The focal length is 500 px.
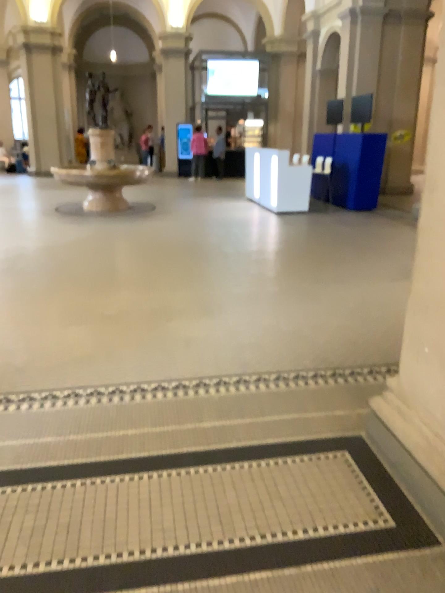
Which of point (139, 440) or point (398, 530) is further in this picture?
point (139, 440)

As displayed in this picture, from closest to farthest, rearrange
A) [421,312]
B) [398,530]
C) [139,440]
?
[398,530] → [421,312] → [139,440]

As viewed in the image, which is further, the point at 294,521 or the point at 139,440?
the point at 139,440

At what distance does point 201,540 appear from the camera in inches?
72.6

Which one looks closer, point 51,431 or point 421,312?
point 421,312

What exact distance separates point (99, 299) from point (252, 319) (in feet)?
4.68

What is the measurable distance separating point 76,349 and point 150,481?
5.10ft

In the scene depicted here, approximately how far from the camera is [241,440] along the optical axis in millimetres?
2436

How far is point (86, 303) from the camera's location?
436cm

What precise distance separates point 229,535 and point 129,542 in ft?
1.21

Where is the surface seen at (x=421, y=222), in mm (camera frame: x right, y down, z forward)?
(805, -294, 2025)

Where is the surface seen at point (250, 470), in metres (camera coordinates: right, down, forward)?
(0.12, 0.78, 2.22)

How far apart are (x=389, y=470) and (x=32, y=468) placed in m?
1.59

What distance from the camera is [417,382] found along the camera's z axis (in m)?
2.11

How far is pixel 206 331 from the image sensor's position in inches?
150

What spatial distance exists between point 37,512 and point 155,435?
0.65 metres

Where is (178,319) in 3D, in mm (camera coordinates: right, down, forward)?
(-364, 202, 4039)

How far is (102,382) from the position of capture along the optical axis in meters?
3.01

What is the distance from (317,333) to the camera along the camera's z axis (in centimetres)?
377

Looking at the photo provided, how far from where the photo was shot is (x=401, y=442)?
210 cm

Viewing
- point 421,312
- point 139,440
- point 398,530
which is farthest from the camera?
point 139,440

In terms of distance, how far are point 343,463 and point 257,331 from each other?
5.39ft

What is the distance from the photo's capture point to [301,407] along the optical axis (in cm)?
272
